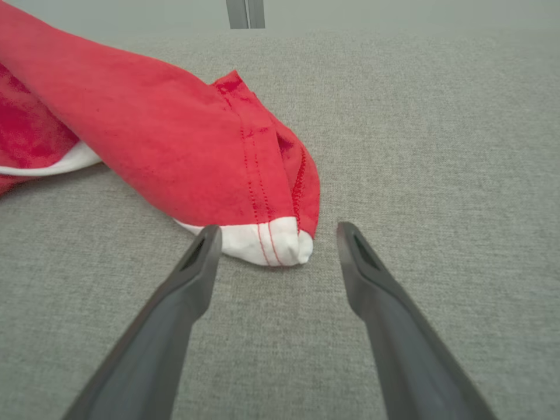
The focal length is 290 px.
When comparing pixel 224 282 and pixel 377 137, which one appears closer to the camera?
pixel 224 282

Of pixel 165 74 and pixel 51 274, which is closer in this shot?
pixel 51 274

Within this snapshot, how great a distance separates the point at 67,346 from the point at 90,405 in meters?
0.088

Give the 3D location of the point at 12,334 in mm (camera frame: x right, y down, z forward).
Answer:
(-118, 55, 119)

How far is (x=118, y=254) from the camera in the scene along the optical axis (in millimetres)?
139

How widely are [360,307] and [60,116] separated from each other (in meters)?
0.160

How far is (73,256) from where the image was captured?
0.457 ft

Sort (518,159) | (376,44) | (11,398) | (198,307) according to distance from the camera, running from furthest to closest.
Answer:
(376,44) > (518,159) > (11,398) > (198,307)

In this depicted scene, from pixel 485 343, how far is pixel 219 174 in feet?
0.416

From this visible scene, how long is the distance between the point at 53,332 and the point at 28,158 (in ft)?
0.334

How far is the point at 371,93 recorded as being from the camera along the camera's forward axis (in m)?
0.213

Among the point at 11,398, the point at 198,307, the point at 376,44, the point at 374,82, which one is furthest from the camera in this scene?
the point at 376,44

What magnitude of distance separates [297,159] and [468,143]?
0.109m

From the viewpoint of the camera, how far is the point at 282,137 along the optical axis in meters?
0.156

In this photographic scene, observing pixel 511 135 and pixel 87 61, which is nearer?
pixel 87 61

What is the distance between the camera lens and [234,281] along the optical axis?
0.423 feet

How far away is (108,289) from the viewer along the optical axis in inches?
5.07

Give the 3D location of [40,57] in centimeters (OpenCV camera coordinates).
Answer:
(-12.7, -8.1, 14.4)

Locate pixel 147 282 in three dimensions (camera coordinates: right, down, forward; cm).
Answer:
(-6.1, 3.3, 13.0)

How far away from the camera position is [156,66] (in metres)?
0.169

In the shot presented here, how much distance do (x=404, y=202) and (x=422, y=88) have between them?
4.52 inches

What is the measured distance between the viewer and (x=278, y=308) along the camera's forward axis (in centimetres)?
12.2

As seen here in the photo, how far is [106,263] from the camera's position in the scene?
5.36 inches
